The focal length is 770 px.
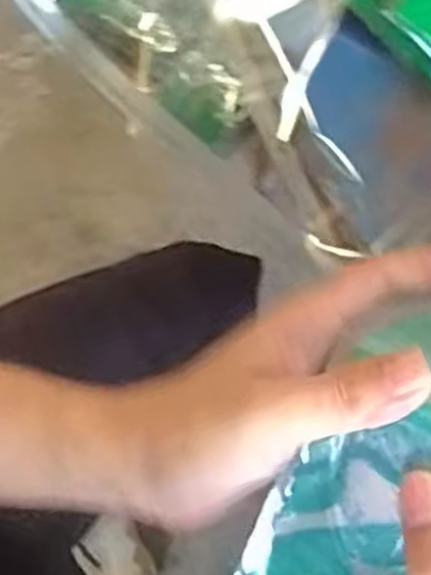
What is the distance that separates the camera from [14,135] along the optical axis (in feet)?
4.152

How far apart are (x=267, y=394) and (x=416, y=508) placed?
61 millimetres

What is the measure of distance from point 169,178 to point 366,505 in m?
0.959

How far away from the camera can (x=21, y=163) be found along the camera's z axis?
1.252m

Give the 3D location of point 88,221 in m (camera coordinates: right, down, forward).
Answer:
(-0.197, -0.107, 1.223)

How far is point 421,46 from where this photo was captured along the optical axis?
0.441 metres

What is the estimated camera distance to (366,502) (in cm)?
30.0

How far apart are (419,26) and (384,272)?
19.2 centimetres

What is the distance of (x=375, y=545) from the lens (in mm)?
298

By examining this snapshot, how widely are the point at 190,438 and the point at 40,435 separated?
6.6 cm

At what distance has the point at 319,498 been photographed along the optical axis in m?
0.312

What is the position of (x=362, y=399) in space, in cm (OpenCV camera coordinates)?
(5.0, 3.6, 27.1)

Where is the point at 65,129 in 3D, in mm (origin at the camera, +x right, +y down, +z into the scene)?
(-247, -262, 1268)

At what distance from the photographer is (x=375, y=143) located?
0.453 meters

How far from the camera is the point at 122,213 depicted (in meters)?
1.218

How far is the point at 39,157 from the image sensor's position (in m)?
1.254
